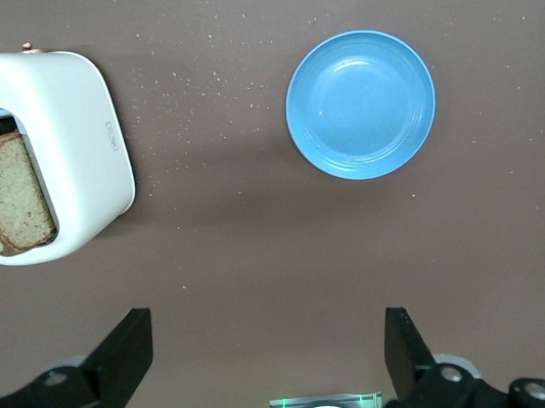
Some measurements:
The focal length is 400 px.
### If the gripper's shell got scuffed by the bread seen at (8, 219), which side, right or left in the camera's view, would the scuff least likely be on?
right

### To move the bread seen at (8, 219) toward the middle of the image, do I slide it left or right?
right

